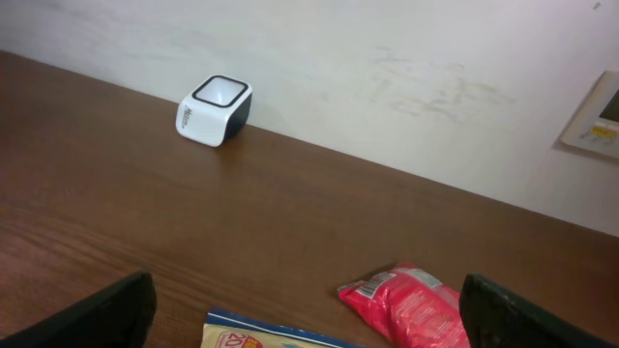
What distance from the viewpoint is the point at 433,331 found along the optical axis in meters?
0.256

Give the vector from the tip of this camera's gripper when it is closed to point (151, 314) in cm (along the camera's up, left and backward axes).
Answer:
(-0.8, 4.6, 0.1)

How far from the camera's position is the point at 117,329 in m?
0.077

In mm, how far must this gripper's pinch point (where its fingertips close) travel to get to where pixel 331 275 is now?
259

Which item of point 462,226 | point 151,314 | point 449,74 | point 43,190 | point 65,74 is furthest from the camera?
point 65,74

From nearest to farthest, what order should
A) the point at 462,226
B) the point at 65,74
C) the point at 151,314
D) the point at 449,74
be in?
the point at 151,314 → the point at 462,226 → the point at 449,74 → the point at 65,74

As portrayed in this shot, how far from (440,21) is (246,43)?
337 mm

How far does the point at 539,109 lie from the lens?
1.727 ft

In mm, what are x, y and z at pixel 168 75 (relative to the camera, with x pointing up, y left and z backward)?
(199, 283, -642)

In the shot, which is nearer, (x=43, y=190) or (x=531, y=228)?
(x=43, y=190)

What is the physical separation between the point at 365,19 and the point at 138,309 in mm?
545

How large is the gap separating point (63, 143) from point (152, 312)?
461mm

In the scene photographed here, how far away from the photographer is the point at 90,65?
26.34 inches

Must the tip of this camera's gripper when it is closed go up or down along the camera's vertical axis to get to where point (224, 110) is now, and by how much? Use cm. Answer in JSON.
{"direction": "up", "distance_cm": 13.6}

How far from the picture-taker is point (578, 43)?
475 mm

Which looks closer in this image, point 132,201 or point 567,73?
point 132,201

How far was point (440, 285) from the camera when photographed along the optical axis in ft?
0.995

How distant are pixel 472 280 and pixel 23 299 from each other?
317mm

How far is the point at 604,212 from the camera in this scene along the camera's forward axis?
0.579 meters

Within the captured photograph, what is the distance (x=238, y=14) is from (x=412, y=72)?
1.070ft

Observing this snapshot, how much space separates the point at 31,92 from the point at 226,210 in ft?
1.504

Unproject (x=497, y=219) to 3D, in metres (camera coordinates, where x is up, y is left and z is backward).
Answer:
(-0.082, -0.332, -0.542)

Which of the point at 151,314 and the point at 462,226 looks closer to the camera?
the point at 151,314

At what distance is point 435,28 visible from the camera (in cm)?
50.6

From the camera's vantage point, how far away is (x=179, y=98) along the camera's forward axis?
658mm

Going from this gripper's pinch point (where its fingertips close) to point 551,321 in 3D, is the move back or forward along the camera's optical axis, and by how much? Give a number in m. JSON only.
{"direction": "back", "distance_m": 0.030}

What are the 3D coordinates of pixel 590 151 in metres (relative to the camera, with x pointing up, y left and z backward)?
(0.037, -0.492, -0.538)
